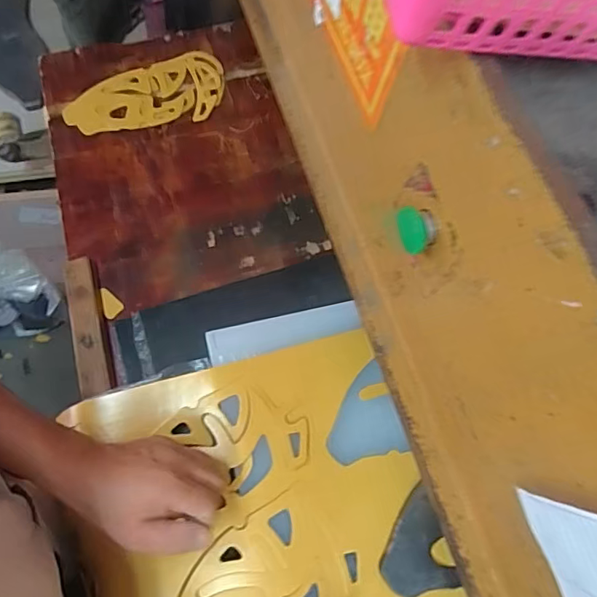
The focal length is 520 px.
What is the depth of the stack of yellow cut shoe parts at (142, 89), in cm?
76.1
